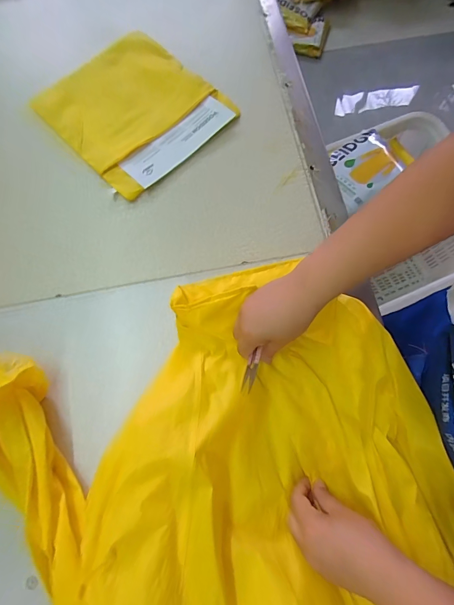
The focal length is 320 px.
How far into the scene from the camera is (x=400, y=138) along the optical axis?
1217 mm

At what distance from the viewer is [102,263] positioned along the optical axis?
501 mm

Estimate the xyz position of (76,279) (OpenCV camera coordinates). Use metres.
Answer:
(-0.234, -0.037, 0.495)

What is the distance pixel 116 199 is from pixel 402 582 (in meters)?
0.590

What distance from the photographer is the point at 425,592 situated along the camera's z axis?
273 millimetres

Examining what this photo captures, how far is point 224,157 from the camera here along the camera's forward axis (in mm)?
545

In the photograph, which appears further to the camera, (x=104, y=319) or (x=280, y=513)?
(x=104, y=319)

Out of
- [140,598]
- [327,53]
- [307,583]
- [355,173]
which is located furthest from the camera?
[327,53]

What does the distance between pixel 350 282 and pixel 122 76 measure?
1.894 ft

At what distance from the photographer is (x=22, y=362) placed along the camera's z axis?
39.5 centimetres

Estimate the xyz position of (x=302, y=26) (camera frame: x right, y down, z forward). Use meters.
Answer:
(0.444, -1.621, 1.882)

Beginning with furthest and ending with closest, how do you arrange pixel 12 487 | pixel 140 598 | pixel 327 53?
1. pixel 327 53
2. pixel 12 487
3. pixel 140 598

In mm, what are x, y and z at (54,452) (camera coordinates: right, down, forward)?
(-221, 193, 406)

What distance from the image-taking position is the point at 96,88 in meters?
0.589

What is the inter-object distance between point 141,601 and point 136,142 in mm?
622

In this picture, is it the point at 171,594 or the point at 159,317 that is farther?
the point at 159,317

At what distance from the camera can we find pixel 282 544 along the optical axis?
0.371 m

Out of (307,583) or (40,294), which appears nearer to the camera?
(307,583)

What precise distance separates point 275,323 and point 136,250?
0.273 metres

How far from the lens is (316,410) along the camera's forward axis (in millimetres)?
405

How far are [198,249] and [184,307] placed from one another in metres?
0.134

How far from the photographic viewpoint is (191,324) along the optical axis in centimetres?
42.6

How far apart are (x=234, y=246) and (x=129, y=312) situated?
190mm
